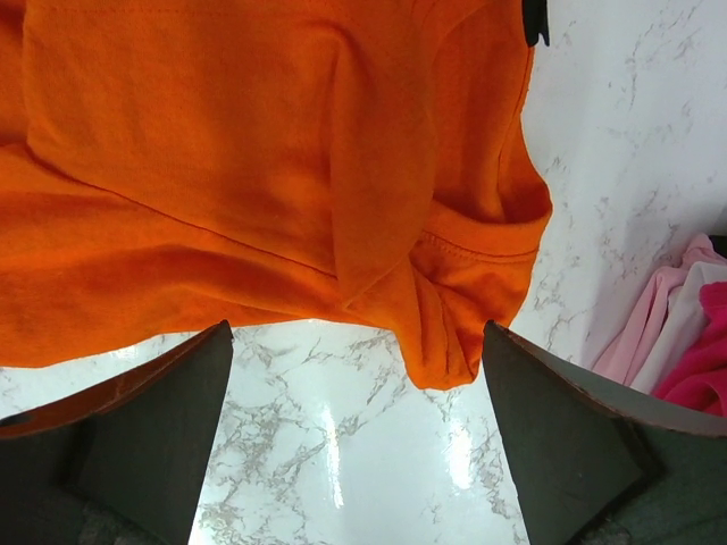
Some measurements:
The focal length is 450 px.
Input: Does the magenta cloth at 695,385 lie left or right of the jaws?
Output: Right.
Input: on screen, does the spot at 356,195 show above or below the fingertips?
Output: Above.
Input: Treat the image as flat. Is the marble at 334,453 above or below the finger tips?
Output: Below.
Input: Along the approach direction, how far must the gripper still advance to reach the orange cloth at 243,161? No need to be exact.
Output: Approximately 6 centimeters.
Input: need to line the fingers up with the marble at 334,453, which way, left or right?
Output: Left.
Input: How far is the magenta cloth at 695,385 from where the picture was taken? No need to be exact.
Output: Approximately 21 centimeters.
